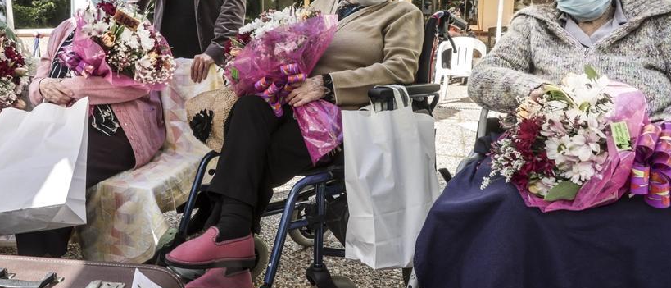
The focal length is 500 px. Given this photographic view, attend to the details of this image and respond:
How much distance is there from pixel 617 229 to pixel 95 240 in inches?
78.6

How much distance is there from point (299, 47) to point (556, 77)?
1082 millimetres

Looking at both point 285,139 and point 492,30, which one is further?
point 492,30

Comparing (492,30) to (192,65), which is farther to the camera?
(492,30)

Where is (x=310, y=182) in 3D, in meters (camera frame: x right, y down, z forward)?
(-0.10, 0.15, 1.98)

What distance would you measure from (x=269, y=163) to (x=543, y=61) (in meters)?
1.25

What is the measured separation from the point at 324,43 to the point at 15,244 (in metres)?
2.21

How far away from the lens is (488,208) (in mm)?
1728

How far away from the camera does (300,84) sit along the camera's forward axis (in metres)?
2.14

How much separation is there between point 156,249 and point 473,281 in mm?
1255

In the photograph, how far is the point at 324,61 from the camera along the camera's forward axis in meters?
2.42

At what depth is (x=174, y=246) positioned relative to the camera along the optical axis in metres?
2.07

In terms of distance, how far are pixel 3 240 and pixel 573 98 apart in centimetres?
288

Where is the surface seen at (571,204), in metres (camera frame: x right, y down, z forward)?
(0.72, 0.18, 1.64)

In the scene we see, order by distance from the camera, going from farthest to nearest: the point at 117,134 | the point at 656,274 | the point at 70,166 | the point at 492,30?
the point at 492,30
the point at 117,134
the point at 70,166
the point at 656,274

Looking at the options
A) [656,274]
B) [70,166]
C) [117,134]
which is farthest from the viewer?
[117,134]

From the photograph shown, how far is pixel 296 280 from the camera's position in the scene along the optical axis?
267 cm

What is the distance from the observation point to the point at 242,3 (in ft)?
9.13

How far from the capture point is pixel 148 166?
2310mm

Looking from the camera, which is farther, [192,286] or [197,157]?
[197,157]

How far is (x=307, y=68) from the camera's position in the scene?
2191mm

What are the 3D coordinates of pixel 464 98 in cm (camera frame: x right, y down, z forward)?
(208, -77, 843)

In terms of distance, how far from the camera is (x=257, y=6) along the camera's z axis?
12573 mm
